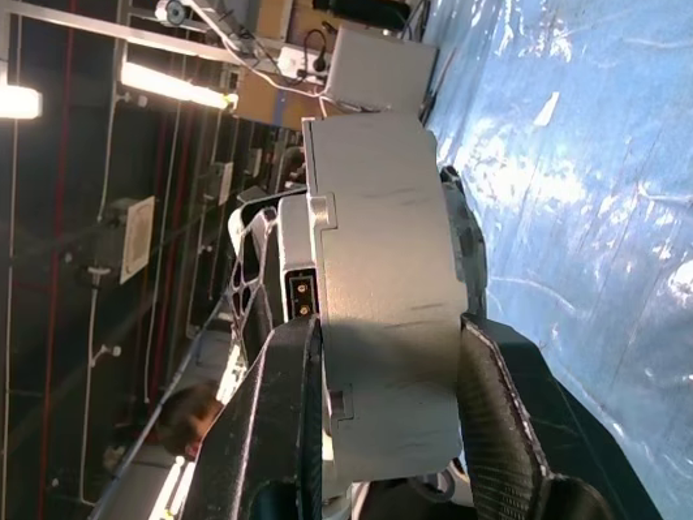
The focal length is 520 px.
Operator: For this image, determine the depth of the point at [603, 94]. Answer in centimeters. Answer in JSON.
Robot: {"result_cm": 29}
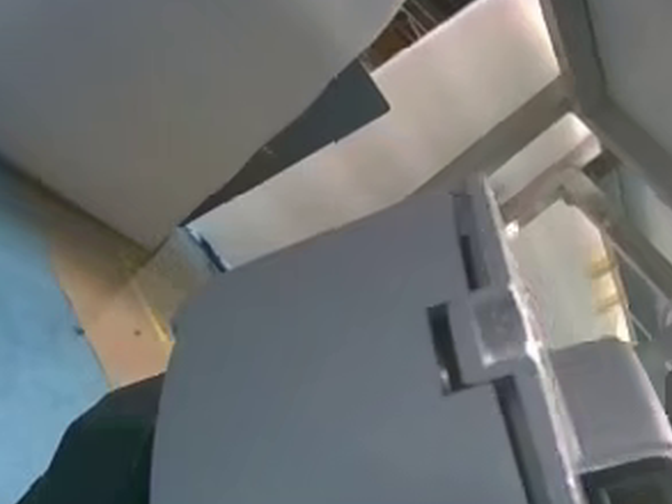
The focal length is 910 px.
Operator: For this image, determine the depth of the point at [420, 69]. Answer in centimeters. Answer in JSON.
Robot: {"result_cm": 96}
